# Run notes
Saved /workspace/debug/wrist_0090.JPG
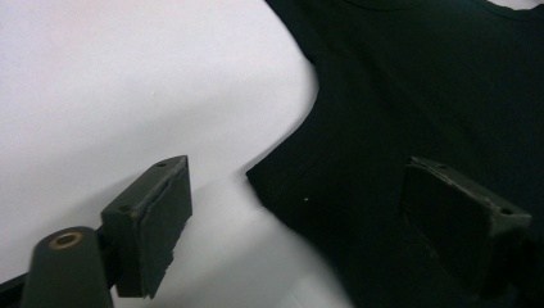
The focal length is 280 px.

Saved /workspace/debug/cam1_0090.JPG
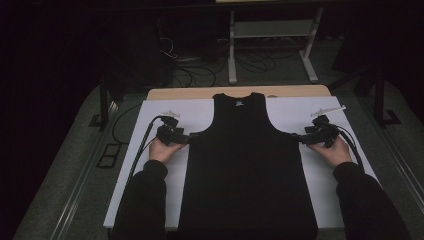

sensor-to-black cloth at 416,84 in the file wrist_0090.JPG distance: 0.179 m
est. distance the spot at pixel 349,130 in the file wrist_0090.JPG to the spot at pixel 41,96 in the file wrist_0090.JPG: 0.138 m
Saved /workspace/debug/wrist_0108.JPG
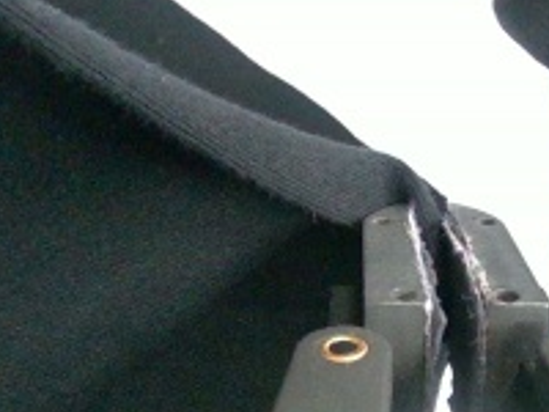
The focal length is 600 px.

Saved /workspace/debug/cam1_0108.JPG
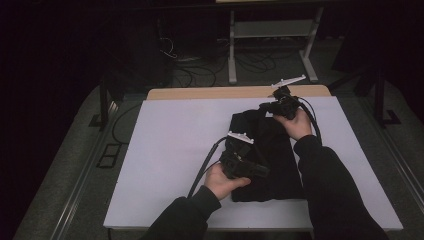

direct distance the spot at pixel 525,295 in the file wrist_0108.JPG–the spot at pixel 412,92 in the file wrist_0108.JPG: 0.217 m
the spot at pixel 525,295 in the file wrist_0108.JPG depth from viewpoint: 0.076 m
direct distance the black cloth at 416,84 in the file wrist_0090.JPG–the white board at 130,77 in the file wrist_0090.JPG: 0.167 m
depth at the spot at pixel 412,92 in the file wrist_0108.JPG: 0.280 m
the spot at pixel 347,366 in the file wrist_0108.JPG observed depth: 0.068 m
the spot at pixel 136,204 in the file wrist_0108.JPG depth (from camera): 0.176 m
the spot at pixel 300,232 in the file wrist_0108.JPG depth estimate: 0.177 m
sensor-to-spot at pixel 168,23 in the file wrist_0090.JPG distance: 0.151 m
